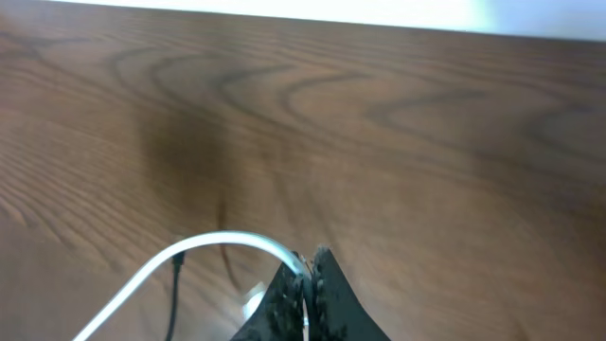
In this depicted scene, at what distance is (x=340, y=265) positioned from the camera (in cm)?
28.2

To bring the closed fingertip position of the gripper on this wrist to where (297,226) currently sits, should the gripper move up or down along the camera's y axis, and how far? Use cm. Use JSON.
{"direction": "down", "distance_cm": 2.2}

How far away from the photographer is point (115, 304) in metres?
0.335

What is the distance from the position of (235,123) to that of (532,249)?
0.310 meters

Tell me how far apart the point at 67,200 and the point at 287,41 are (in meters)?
0.350

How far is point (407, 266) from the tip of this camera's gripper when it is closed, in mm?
202

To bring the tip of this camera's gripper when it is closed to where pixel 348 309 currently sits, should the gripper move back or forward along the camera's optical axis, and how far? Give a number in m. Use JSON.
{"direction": "back", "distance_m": 0.031}

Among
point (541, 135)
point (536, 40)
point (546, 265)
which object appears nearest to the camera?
point (546, 265)

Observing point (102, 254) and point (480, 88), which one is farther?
point (102, 254)

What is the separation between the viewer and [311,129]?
1.081ft

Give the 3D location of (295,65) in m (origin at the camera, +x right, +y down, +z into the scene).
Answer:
(-0.005, -0.120, 0.358)

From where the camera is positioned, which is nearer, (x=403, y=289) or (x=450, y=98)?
(x=403, y=289)

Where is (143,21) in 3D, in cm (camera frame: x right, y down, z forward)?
(-23.6, -22.2, 45.8)

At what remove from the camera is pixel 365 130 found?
31.3 centimetres

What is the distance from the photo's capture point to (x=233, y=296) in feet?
0.988

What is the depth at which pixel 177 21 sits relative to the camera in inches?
17.22

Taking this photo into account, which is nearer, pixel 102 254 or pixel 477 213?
pixel 477 213

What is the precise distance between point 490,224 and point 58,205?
0.500 meters

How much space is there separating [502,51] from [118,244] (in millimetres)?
460

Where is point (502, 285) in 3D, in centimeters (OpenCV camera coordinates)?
(16.2, 9.3, 24.4)

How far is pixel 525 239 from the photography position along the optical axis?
0.249 m

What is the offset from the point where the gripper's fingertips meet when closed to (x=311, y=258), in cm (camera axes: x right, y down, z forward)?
(1.0, 4.9, 19.5)

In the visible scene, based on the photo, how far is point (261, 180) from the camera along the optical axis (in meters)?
0.329

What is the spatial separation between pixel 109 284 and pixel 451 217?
14.46 inches

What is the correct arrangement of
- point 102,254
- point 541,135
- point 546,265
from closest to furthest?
point 546,265, point 541,135, point 102,254

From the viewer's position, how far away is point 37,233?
39.6 cm

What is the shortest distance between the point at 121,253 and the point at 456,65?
417mm
